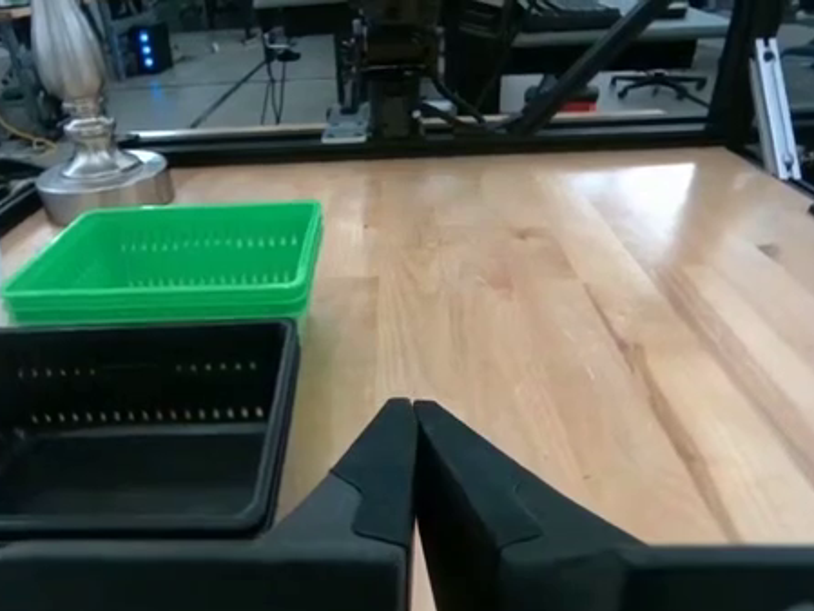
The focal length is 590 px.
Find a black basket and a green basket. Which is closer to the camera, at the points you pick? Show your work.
Black basket: pixel (69, 434), depth ≈ 28.2 cm
Green basket: pixel (155, 263), depth ≈ 37.9 cm
Compare the depths: 28.2 < 37.9
Closer: black basket
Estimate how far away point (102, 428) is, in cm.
28.1
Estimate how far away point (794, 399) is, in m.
0.29
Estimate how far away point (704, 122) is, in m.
0.65
